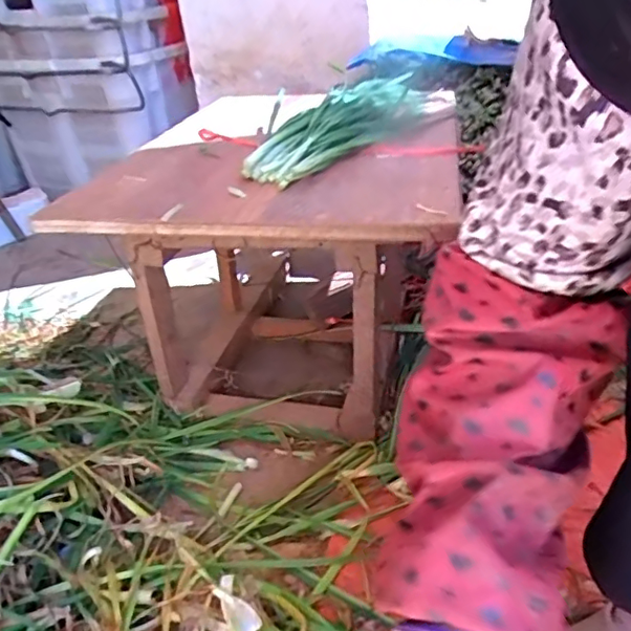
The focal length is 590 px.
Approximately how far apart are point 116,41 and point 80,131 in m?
0.242

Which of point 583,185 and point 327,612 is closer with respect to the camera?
point 583,185

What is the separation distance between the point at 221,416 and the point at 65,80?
0.770 metres

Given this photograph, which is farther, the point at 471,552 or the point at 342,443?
the point at 342,443

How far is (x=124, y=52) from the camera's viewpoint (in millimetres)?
1002

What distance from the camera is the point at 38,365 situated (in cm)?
77.3

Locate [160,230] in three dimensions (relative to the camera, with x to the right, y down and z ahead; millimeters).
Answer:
(-135, -74, 510)

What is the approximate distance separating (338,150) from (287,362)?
0.998 feet

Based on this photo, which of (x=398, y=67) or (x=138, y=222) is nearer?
(x=138, y=222)

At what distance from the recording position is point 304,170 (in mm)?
555

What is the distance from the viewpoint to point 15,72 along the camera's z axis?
43.66 inches

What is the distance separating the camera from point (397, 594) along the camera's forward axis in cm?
27.1

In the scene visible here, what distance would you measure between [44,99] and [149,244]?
72.9 cm

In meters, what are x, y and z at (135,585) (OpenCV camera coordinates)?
(-0.151, 0.226, 0.491)

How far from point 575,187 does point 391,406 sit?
1.472ft

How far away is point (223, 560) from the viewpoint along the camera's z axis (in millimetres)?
531

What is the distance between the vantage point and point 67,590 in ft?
1.614

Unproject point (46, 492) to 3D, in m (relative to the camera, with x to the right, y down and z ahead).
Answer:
(-0.240, 0.158, 0.523)

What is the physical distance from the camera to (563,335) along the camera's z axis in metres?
0.327

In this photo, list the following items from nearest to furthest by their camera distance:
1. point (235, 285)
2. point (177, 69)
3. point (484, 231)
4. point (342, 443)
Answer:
point (484, 231) → point (342, 443) → point (235, 285) → point (177, 69)

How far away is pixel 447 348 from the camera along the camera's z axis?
32.8cm

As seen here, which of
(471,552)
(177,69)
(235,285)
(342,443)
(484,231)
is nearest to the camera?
(471,552)

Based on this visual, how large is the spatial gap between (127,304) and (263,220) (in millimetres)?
577
